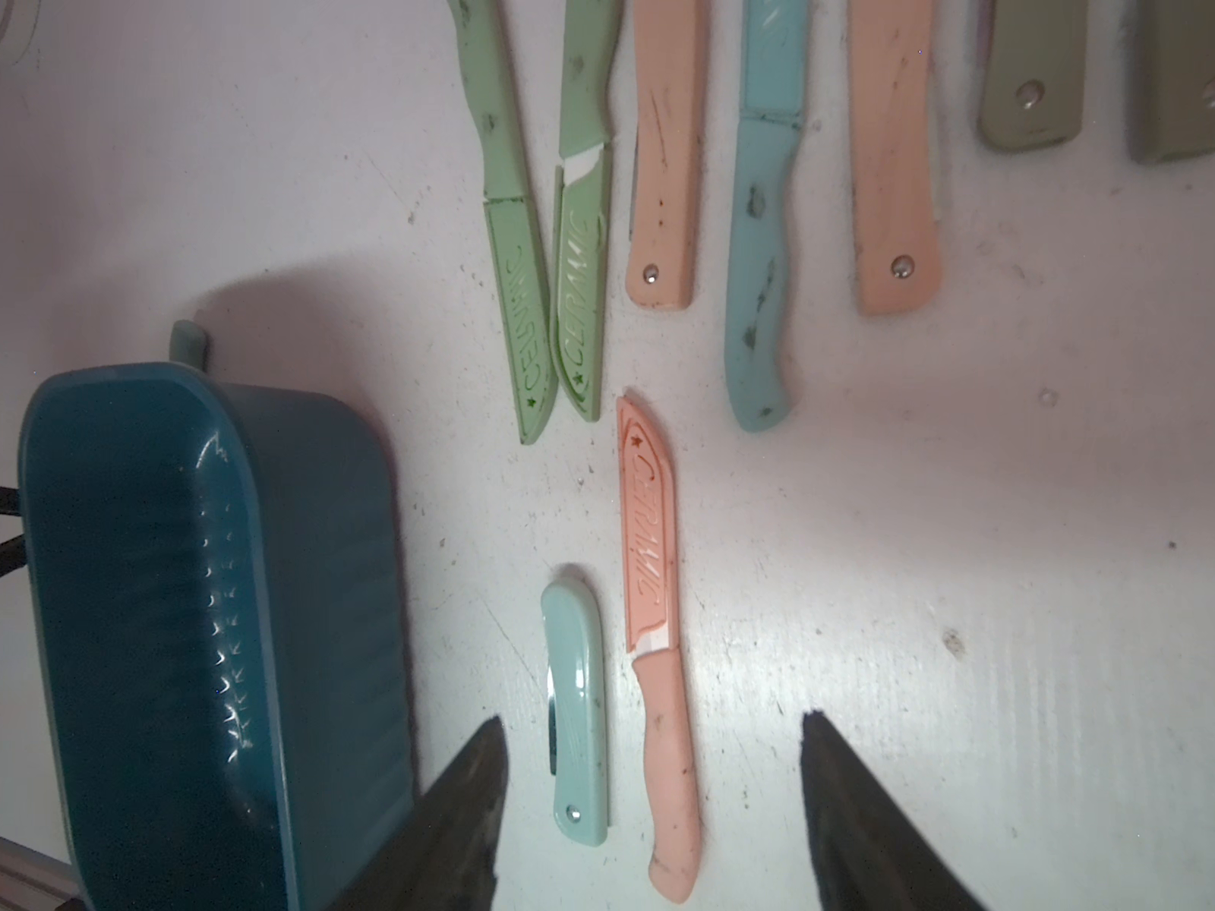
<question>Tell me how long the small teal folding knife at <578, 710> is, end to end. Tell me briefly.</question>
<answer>Somewhere around 4.1 inches.</answer>
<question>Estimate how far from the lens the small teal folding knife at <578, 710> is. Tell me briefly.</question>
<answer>Roughly 7.8 inches from the viewpoint.</answer>
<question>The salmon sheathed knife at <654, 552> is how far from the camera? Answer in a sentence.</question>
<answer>The camera is 7.3 inches from the salmon sheathed knife at <654, 552>.</answer>
